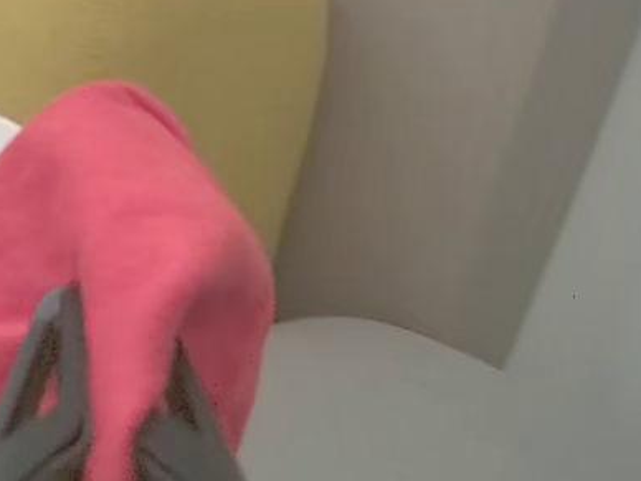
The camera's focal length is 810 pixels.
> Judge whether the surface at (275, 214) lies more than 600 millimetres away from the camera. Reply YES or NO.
YES
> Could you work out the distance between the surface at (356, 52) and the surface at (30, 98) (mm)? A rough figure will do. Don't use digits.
Three hundred twenty-eight millimetres
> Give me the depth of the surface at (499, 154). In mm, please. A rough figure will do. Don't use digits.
Seven hundred thirteen millimetres
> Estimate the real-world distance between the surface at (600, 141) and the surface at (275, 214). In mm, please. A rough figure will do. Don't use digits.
Three hundred sixty-eight millimetres
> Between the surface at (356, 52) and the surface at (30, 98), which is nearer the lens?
The surface at (30, 98)
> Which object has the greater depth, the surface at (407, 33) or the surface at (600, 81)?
The surface at (600, 81)
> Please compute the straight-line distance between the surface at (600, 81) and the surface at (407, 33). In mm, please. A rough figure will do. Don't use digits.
Two hundred nineteen millimetres
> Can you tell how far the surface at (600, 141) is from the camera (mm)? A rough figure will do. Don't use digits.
Nine hundred twenty-three millimetres
